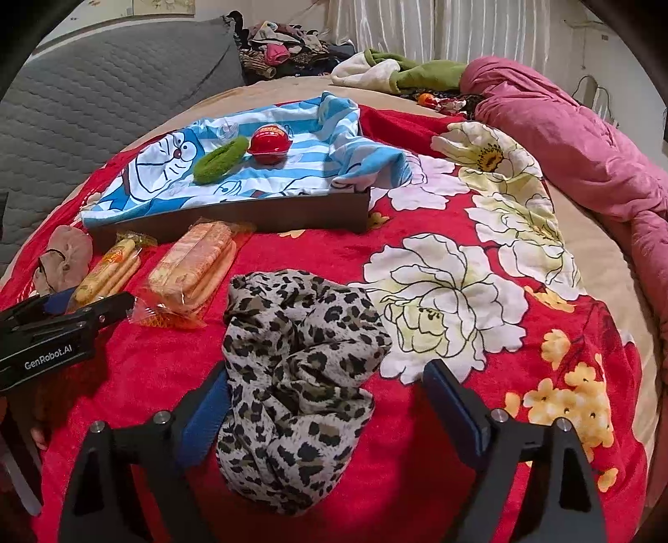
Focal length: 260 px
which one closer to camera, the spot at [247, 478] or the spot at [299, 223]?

Pretty sure it's the spot at [247, 478].

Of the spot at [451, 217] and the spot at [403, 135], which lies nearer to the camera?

The spot at [451, 217] is in front.

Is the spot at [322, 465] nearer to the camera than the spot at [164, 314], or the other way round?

The spot at [322, 465], by the look of it.

